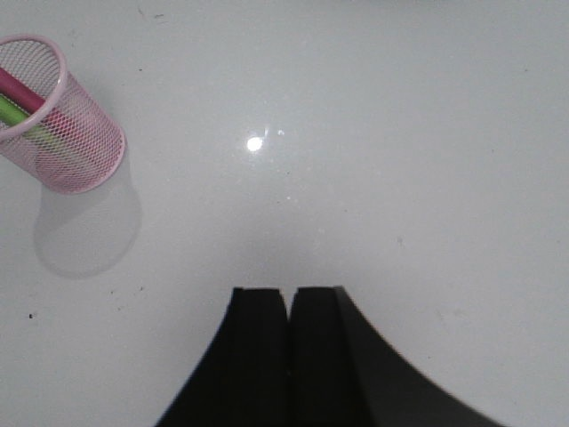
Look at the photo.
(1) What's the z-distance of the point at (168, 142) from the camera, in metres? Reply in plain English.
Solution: The range from the camera to the point at (168, 142) is 0.390 meters.
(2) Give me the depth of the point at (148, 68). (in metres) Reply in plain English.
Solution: The point at (148, 68) is at a depth of 0.427 meters.
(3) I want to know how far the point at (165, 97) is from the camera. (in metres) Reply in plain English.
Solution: The distance from the camera to the point at (165, 97) is 0.411 meters.
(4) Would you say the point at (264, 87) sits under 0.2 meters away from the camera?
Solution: no
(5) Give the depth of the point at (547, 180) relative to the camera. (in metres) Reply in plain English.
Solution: The camera sees the point at (547, 180) at a depth of 0.332 meters.
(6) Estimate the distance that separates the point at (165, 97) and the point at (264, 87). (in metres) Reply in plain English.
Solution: The 3D distance between the point at (165, 97) and the point at (264, 87) comes to 0.093 meters.
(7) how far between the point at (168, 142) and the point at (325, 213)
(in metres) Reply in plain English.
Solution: From the point at (168, 142) to the point at (325, 213) it is 0.156 meters.
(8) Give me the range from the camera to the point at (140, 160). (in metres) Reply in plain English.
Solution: In camera coordinates, the point at (140, 160) has a depth of 0.386 meters.
